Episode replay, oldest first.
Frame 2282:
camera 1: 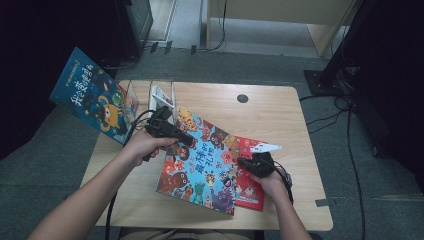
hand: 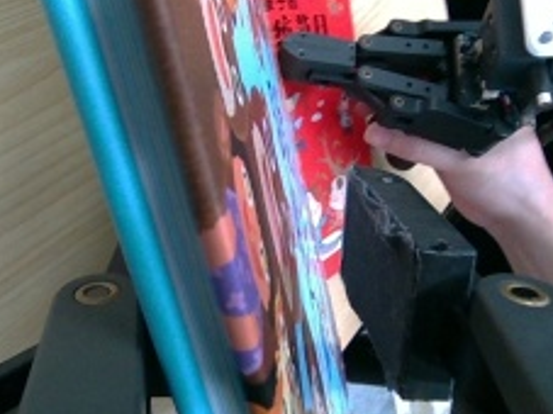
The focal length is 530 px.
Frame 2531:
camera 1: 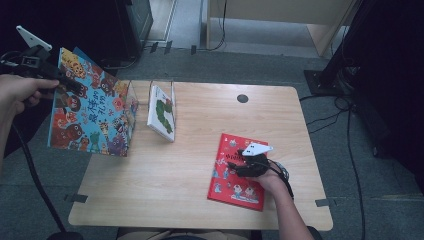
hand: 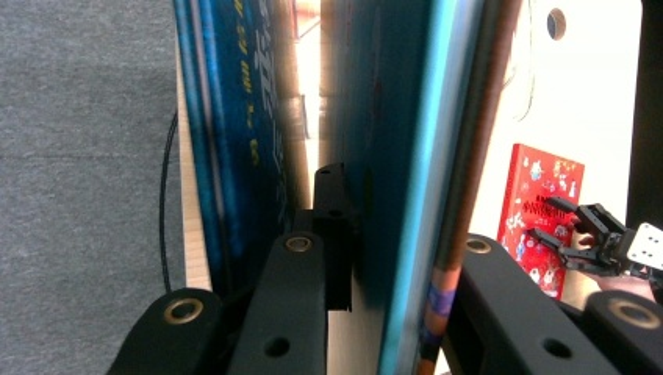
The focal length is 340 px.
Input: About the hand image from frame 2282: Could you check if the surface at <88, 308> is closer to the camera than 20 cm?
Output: Yep.
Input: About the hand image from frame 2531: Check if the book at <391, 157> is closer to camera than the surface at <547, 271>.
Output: Yep.
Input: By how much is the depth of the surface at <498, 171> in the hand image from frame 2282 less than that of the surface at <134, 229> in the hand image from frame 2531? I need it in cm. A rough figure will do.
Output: 55 cm.
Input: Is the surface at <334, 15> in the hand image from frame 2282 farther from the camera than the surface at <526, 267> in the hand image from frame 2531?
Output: Nope.
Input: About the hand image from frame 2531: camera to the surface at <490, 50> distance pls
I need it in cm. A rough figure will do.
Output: 4 cm.
